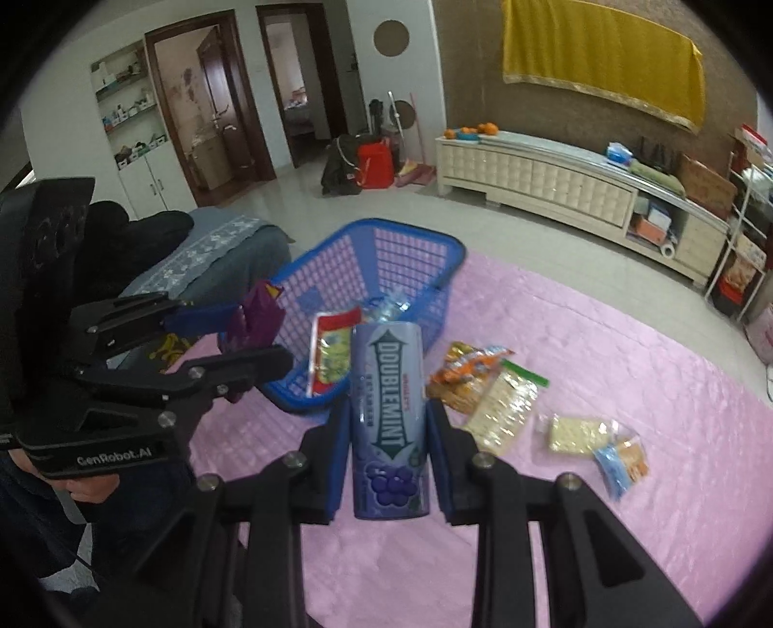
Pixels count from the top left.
The breadth of the blue Doublemint tin is about one inch.
Comparing the purple packet with the pink cloth, the nearer to the camera is the purple packet.
The purple packet seen at (259,314) lies at a distance from the blue basket seen at (410,242) of about eleven inches.
Of the blue pack and the blue Doublemint tin, the more distant from the viewpoint is the blue pack.
The z-distance from the camera to the blue basket is fourteen inches.
